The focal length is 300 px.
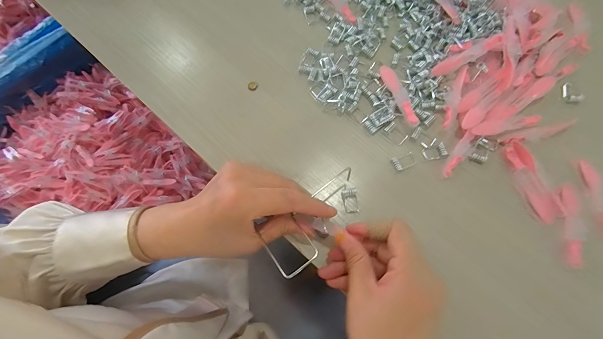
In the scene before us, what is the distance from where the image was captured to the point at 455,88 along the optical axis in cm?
30.9

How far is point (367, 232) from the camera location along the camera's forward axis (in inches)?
9.36

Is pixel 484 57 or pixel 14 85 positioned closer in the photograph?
pixel 484 57

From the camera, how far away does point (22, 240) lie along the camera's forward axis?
0.874 feet

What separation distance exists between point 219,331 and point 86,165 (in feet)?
1.905

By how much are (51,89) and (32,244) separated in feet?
2.551

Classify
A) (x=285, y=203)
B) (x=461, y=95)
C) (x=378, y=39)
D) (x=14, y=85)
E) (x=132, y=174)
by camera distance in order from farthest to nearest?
(x=14, y=85) → (x=132, y=174) → (x=378, y=39) → (x=461, y=95) → (x=285, y=203)

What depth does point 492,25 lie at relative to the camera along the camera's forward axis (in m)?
0.331

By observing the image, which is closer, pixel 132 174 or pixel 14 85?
pixel 132 174

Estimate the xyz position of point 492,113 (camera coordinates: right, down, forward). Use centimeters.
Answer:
(19.3, -5.7, 30.4)

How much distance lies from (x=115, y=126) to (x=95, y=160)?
0.103m

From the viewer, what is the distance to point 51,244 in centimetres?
26.6

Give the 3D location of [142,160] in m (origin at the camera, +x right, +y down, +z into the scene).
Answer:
(-0.377, -0.022, 0.712)

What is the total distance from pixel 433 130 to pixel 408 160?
47mm

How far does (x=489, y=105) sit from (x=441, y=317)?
22.0 cm

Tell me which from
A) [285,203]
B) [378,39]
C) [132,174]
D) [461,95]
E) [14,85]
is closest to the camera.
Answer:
[285,203]

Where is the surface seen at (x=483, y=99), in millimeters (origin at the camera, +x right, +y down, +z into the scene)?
(187, -73, 310)

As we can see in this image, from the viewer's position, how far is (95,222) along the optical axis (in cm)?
27.8

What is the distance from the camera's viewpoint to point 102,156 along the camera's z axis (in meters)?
0.683

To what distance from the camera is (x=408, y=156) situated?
0.301 meters

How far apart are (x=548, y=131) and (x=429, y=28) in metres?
0.166

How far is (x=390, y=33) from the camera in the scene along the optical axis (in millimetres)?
346

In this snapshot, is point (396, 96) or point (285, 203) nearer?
point (285, 203)
